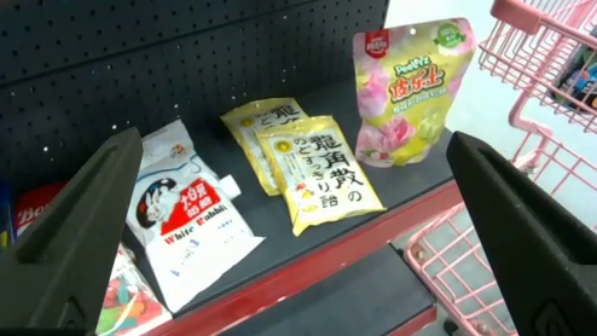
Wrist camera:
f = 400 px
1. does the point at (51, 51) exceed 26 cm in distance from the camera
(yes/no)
yes
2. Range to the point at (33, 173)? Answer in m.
0.535 m
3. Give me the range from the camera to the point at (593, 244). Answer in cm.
8.7 cm
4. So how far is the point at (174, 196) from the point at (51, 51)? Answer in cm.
23.0 cm
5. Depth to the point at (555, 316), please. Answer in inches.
3.3 in
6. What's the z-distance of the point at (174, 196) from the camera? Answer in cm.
48.6 cm
